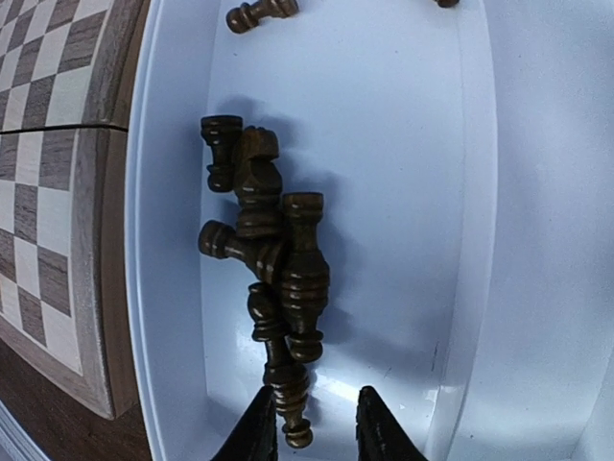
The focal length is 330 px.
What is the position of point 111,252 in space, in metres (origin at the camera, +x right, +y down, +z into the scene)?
(-0.087, 0.011, 0.123)

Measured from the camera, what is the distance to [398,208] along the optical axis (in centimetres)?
10.7

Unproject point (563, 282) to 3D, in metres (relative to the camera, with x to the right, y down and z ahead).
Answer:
(0.094, 0.021, 0.095)

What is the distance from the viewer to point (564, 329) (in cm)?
9.5

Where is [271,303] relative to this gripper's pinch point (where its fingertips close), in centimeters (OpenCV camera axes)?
(-1.5, -2.8, 1.7)

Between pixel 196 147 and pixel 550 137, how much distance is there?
0.434ft

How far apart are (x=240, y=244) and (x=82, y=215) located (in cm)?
7.4

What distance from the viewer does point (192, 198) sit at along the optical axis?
0.117 m

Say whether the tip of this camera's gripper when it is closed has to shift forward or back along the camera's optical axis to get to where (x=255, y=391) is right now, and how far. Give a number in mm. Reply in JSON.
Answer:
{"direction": "forward", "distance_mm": 32}

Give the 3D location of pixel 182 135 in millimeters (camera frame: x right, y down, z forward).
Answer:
(-46, -33, 108)

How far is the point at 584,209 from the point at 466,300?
0.058 meters

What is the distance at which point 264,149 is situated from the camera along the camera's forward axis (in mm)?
104

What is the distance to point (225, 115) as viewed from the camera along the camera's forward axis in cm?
10.9

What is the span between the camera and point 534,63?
0.091 m

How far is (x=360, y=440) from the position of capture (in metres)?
0.084

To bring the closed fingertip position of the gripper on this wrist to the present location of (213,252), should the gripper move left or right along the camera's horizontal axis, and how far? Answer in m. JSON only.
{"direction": "left", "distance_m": 0.036}

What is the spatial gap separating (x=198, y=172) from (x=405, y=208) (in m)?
0.078

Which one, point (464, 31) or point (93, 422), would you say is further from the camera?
point (93, 422)

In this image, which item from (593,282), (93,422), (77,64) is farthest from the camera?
(93,422)

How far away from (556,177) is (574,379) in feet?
0.275

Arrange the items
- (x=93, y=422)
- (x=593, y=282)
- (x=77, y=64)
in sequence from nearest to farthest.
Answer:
(x=593, y=282), (x=77, y=64), (x=93, y=422)

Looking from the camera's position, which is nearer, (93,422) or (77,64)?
(77,64)

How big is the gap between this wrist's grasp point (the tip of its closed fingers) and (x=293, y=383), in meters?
0.018

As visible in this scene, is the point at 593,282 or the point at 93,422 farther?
the point at 93,422

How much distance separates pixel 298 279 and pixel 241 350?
4.7 cm

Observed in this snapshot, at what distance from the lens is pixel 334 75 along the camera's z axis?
0.108 meters

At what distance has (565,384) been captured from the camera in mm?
95
